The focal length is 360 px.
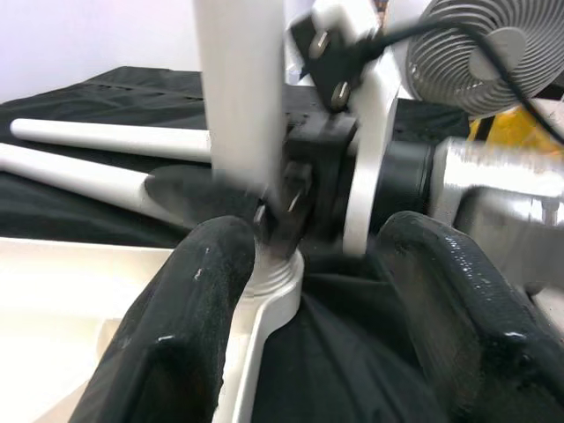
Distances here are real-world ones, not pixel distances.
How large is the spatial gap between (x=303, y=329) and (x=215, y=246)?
0.148m

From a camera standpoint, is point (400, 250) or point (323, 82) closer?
point (400, 250)

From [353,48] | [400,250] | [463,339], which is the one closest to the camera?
[463,339]

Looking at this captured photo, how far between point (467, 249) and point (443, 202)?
80 mm

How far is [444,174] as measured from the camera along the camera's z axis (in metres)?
0.143

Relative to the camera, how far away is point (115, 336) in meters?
0.061

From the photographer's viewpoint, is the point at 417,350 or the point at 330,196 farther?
the point at 330,196

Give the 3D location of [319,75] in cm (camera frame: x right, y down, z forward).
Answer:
(1.2, -4.8, 12.7)

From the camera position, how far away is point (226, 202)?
0.155 metres

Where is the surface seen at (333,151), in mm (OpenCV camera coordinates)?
(19, -24, 142)

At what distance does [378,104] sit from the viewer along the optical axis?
0.432 ft

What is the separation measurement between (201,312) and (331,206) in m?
0.102

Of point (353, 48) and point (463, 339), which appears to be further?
point (353, 48)

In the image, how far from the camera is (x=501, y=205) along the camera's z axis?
0.132m

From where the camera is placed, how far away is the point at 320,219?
16.1cm

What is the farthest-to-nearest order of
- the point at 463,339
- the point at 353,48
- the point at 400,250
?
the point at 353,48 → the point at 400,250 → the point at 463,339

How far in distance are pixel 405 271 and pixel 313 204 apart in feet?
0.245

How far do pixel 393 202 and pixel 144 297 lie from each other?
11.7 centimetres

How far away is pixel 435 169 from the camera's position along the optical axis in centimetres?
14.8

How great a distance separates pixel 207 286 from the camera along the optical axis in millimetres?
65

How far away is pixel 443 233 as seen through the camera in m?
0.073

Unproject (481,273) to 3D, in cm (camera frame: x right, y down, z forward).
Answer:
(3.5, 1.1, 6.4)

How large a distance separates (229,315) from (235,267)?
0.034ft
